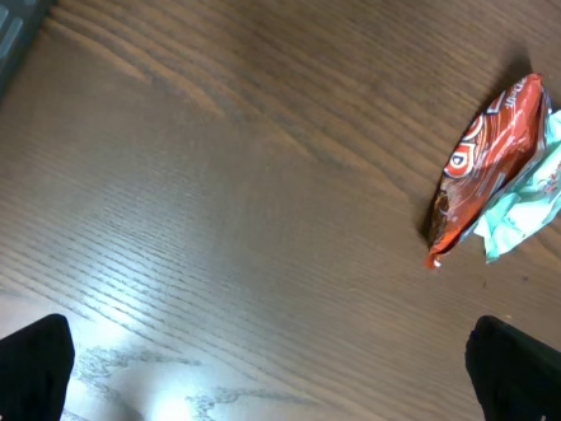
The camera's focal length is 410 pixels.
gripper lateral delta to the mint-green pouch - right by 18.6 centimeters
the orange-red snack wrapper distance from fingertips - 28.8 centimeters
